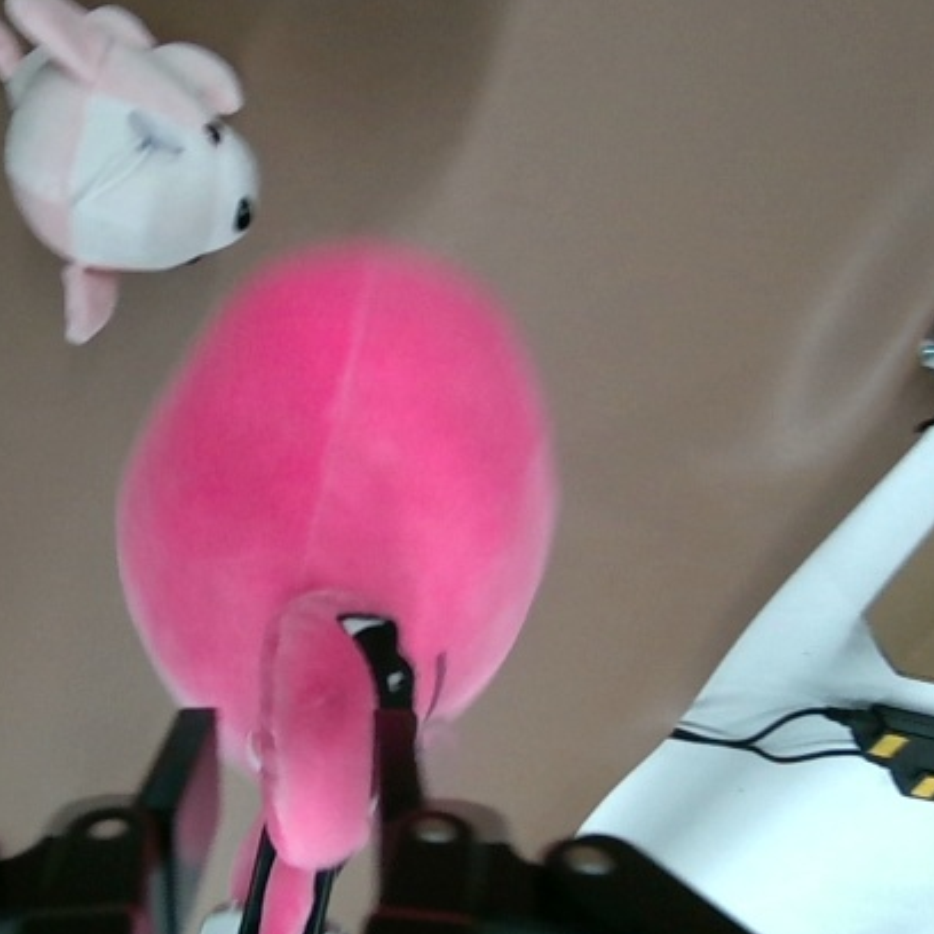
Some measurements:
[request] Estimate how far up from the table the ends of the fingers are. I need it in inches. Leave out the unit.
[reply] 17.3
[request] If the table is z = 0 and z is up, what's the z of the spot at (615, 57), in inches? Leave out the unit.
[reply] 0.0
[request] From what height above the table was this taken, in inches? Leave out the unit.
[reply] 21.0
